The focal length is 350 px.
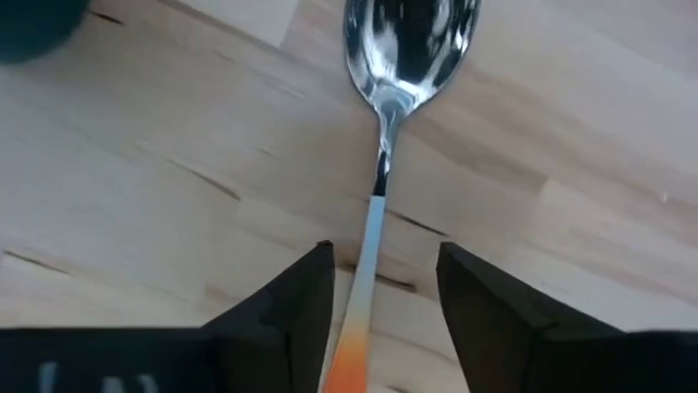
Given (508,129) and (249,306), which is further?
(508,129)

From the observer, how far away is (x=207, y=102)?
0.105 meters

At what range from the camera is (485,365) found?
0.074 meters

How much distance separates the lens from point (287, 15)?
0.333ft

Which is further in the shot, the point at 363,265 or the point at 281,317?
the point at 363,265

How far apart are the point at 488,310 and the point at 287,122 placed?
0.244 ft

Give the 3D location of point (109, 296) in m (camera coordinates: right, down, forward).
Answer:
(-0.081, 0.032, 0.115)

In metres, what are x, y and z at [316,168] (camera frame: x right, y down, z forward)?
(-0.011, -0.009, 0.109)

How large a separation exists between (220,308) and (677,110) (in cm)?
15.6

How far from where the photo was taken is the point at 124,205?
0.111 meters

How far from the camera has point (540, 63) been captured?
10.4 cm

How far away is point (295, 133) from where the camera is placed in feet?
0.351

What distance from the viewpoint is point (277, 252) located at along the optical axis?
0.371 feet

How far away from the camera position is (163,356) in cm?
3.5

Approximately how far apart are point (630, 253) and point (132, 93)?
0.539 feet

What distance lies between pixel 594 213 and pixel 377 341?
0.267 ft

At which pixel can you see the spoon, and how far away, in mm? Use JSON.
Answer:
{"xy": [409, 66], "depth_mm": 103}

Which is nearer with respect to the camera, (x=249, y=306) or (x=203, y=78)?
(x=249, y=306)
